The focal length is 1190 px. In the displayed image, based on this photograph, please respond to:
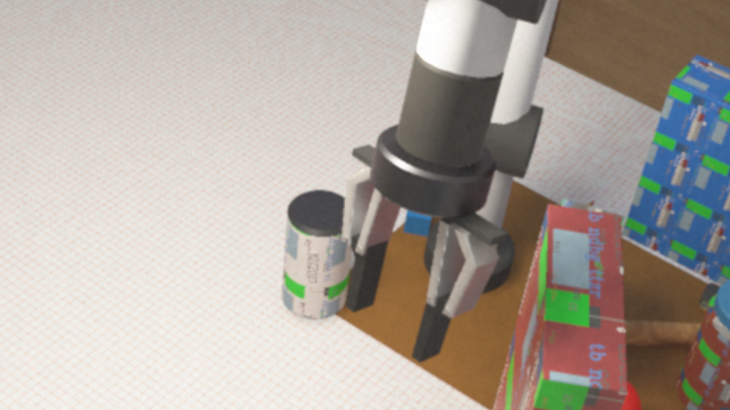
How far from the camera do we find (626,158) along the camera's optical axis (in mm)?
1448

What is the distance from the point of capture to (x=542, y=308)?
823 millimetres

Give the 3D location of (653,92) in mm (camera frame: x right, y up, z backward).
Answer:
(703, 274, -2879)

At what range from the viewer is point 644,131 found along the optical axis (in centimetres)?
149.2

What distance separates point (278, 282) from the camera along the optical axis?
4.053 feet

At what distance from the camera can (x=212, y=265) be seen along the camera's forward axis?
1.244 m

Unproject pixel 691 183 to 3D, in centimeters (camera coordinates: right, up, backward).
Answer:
(34.5, 2.3, -124.8)

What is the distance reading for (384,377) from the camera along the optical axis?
1.154 m

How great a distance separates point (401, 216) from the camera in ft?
4.359

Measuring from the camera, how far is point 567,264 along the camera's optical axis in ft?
2.765

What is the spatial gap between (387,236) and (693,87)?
20.12 inches

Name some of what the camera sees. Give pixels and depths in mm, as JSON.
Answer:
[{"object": "box", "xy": [556, 392], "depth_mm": 769}, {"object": "can", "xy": [316, 255], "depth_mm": 1137}]
